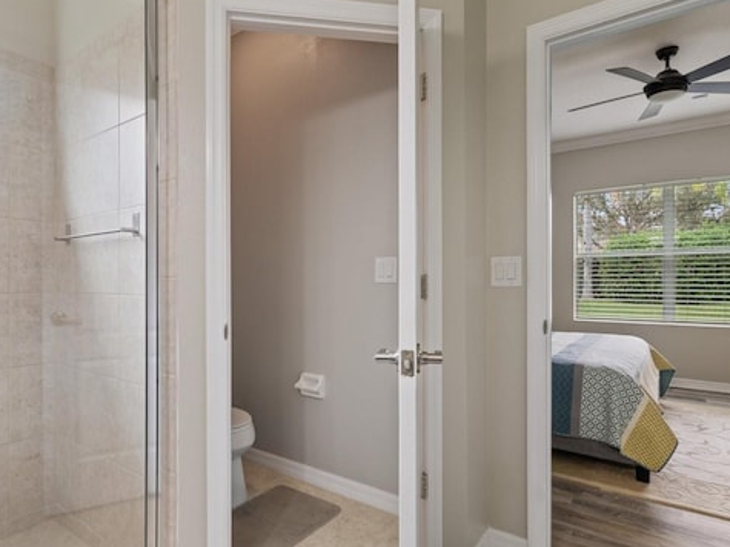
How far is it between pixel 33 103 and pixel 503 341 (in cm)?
212

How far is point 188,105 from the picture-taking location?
150cm

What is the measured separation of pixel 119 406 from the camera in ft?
5.50

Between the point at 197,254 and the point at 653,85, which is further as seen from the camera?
the point at 653,85

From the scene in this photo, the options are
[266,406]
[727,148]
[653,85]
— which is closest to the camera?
[266,406]

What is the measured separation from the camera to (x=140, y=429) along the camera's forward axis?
1.60 meters

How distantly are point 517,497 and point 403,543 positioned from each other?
0.87 meters

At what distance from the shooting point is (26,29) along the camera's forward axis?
1791 mm

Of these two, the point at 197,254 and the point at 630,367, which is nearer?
the point at 197,254

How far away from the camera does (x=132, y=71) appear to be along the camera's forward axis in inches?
64.7

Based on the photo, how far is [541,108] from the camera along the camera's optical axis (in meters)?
1.78

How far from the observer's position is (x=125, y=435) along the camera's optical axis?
1.65 meters

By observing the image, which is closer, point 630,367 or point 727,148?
point 630,367

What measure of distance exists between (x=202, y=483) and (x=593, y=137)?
5.25m

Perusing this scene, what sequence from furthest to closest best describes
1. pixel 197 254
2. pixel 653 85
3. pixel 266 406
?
1. pixel 653 85
2. pixel 266 406
3. pixel 197 254

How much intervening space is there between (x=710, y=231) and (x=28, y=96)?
5.60 meters

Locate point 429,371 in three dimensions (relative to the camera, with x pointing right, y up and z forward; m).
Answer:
(0.23, -0.35, 1.65)

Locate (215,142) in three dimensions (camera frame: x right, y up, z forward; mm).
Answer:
(-492, 430, 1504)

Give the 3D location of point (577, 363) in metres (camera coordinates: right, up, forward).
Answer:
(1.23, -0.53, 2.69)

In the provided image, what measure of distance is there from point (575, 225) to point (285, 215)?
4.05m

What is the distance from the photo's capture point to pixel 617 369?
259 centimetres

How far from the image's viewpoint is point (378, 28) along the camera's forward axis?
1.66 m

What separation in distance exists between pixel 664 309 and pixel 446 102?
14.4ft
